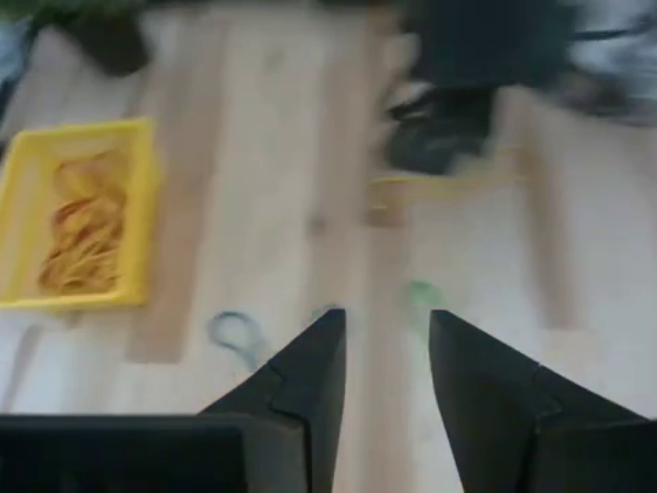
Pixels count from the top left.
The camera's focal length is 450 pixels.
fingertips—the yellow bin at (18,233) distance? No need to be exact. Tell me briefly.
It measures 14 in.
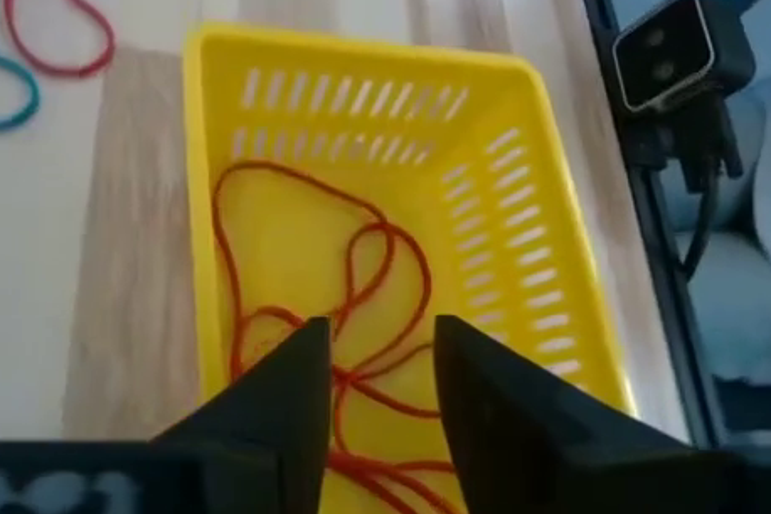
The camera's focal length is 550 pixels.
fingertips—the yellow bin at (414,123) distance? No need to be exact. Tell me briefly.
It measures 4 in.
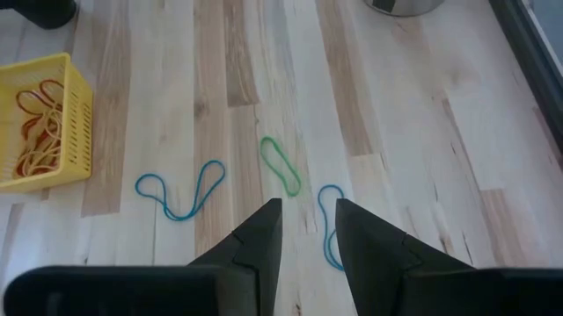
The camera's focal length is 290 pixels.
fingertips—the yellow bin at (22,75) distance? No need to be exact. Tell me briefly.
It measures 16 in.
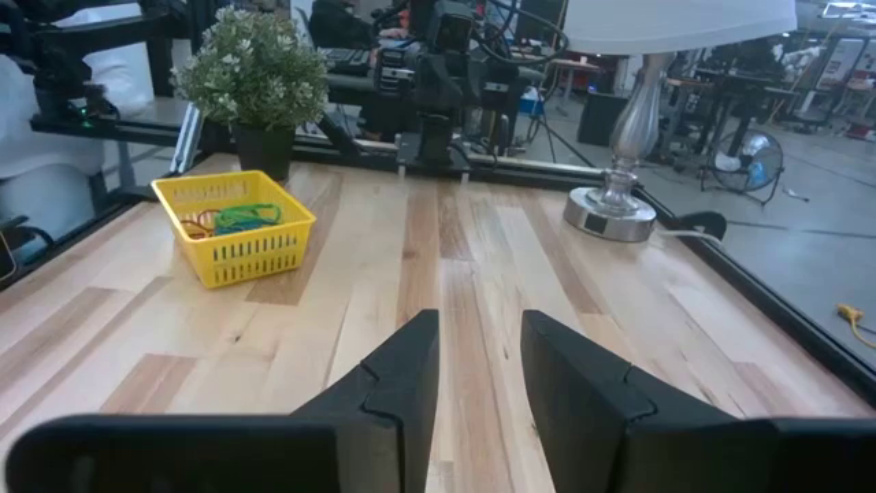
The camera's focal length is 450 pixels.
fingertips—the yellow bin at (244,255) distance? No need to be exact. Tell me briefly.
It measures 13 in.
